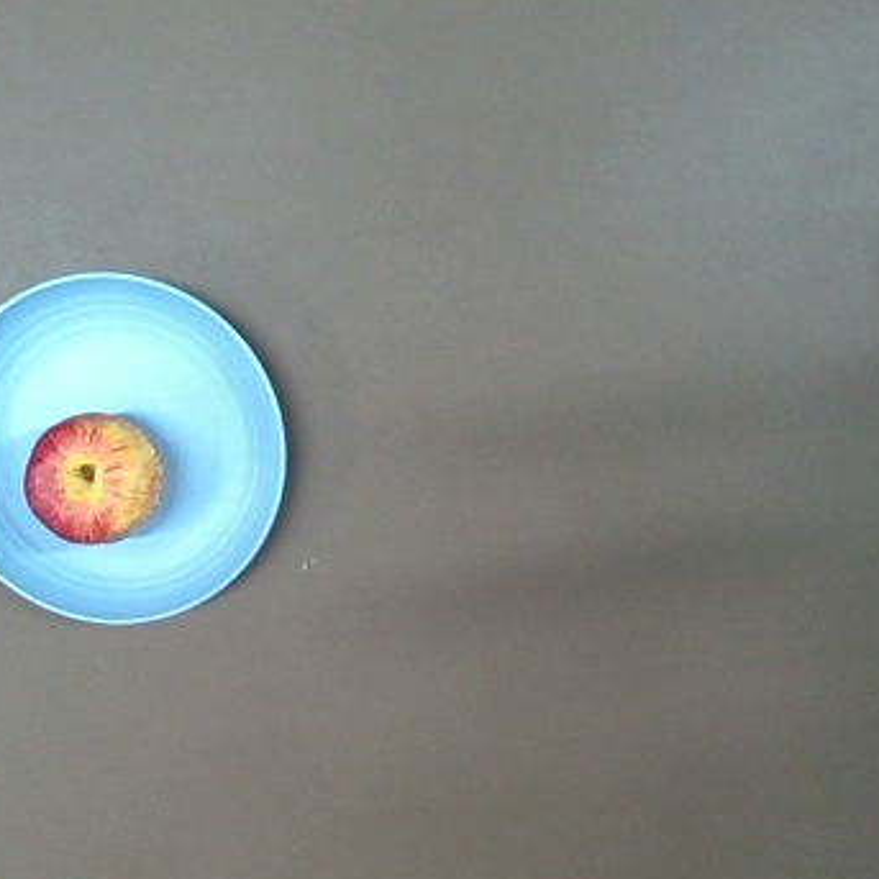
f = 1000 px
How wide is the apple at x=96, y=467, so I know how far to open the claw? 2.8 in
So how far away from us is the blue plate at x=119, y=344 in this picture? 22.3 in
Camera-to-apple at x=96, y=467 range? 20.6 in
